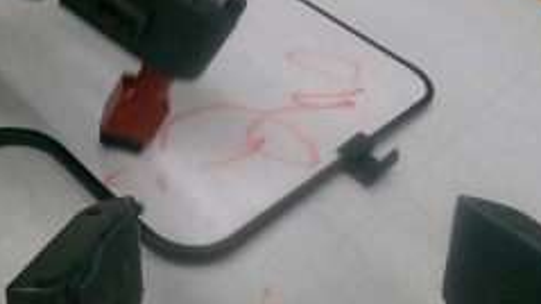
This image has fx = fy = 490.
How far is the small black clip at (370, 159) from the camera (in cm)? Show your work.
True size ≈ 1.8 cm
Edge pixels: (350, 139), (384, 173)
Size in pixels = √((384 − 350)² + (173 − 139)²) = 48 px
Distance from the camera = focal length × true size ÷ size in pixels = 490 × 1.8 ÷ 48 = 18.4 cm
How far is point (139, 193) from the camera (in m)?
0.16
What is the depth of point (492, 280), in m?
0.08
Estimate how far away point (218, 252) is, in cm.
15.3
